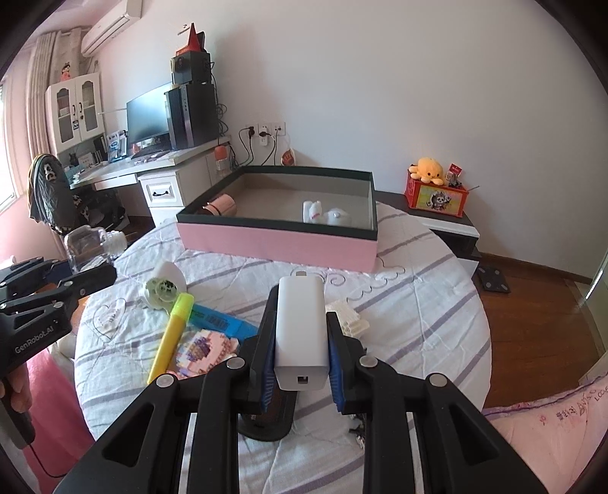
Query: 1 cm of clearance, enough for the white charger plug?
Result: Nope.
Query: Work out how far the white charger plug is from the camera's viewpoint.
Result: It's roughly 9.9 cm from the lens.
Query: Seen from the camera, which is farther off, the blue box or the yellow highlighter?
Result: Farther: the blue box
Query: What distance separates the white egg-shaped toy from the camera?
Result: Roughly 22.7 cm.
